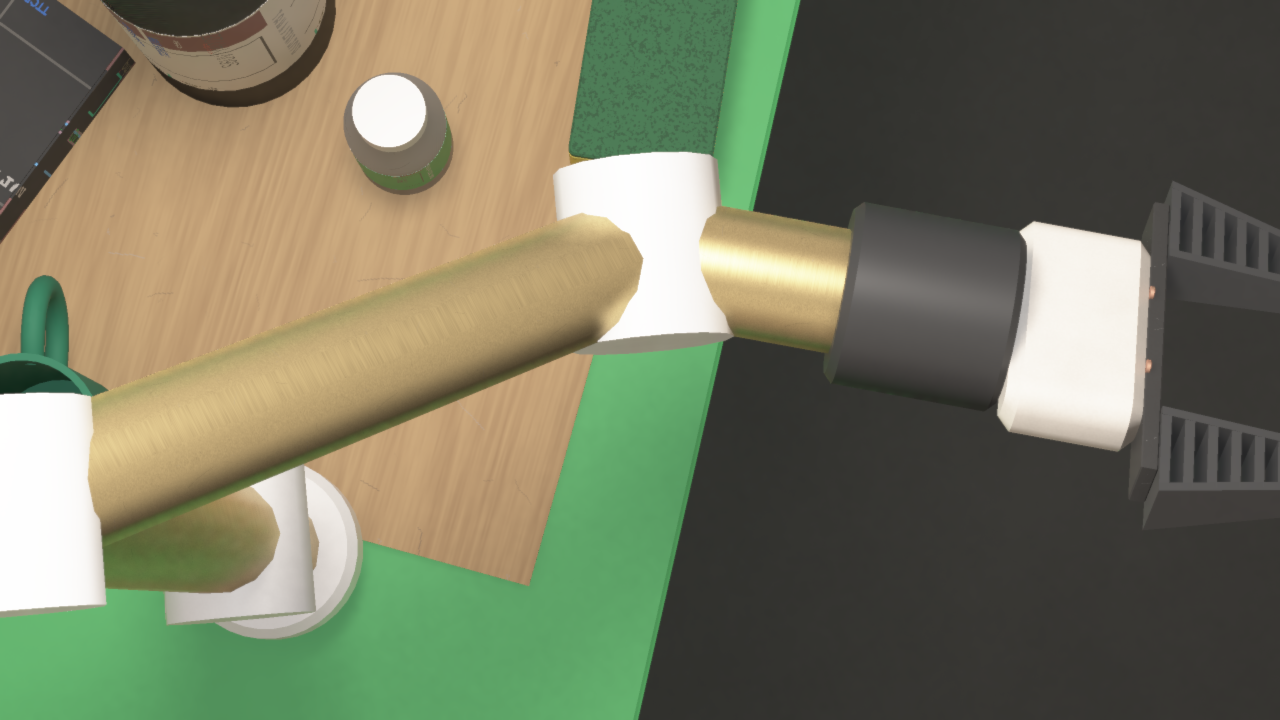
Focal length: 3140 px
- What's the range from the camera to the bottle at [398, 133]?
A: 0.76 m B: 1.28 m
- B: 1.28 m
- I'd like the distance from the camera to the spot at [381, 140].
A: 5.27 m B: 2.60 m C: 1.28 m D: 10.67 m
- C: 1.28 m
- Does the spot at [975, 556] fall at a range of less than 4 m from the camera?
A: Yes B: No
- A: Yes
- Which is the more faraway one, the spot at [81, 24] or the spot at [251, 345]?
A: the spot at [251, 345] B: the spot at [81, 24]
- B: the spot at [81, 24]
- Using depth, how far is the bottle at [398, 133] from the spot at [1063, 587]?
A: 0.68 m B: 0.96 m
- B: 0.96 m
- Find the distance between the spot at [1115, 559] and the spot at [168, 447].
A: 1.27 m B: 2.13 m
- A: 1.27 m
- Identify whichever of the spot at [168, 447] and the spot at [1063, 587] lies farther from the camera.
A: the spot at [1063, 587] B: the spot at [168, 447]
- A: the spot at [1063, 587]
